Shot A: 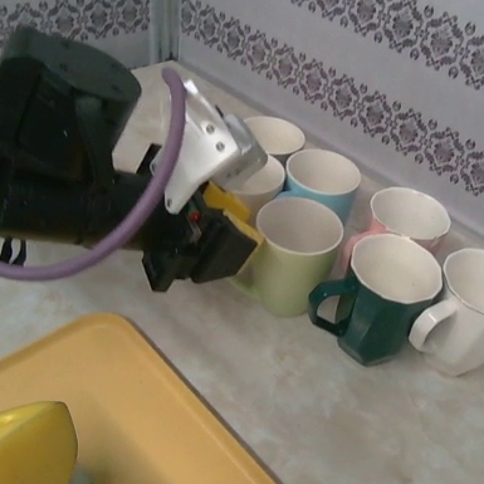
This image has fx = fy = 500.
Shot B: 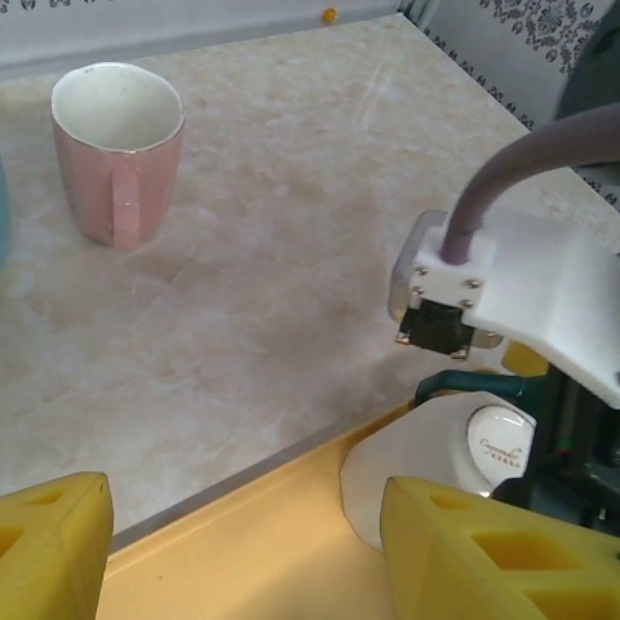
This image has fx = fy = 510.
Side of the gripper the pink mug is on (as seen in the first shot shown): right
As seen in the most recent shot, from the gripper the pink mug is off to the left.
